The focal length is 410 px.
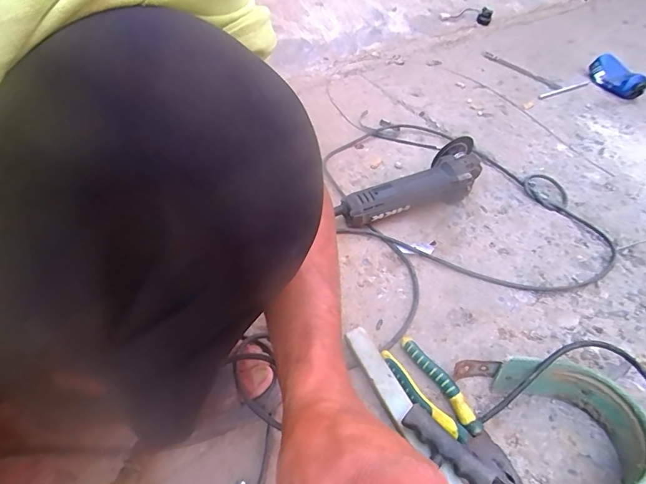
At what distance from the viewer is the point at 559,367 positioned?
45.4 cm

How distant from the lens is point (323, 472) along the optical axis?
0.194 m

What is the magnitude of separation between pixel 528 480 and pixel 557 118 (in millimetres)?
863

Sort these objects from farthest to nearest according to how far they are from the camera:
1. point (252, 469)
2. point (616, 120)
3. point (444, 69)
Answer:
point (444, 69)
point (616, 120)
point (252, 469)

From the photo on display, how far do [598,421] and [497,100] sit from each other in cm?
87.2

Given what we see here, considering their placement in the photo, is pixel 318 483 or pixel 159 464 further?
pixel 159 464

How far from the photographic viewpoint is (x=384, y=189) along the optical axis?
68.5 cm

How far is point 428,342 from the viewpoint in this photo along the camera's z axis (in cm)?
54.2

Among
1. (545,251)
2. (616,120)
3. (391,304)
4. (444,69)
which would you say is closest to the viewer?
(391,304)

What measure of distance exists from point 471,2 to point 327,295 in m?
1.701

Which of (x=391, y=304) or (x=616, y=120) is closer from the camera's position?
(x=391, y=304)

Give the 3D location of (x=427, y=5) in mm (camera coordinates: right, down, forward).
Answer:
(385, -873, 1512)

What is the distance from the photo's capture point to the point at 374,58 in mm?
1259

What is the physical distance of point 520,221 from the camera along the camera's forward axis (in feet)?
2.353

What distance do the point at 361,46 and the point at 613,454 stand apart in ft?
4.047

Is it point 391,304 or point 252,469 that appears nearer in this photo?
point 252,469

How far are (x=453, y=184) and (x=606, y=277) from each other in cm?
27.3

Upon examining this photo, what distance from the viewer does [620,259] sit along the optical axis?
0.651 meters

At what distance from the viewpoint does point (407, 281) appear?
61.4 centimetres

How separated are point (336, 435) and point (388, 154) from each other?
2.446 ft

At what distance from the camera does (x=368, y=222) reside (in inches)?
27.33

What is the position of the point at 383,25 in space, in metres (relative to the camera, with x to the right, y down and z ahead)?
(0.204, -0.731, 1.382)

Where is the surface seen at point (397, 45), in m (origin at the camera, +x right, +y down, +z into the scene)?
(0.240, -0.637, 1.324)
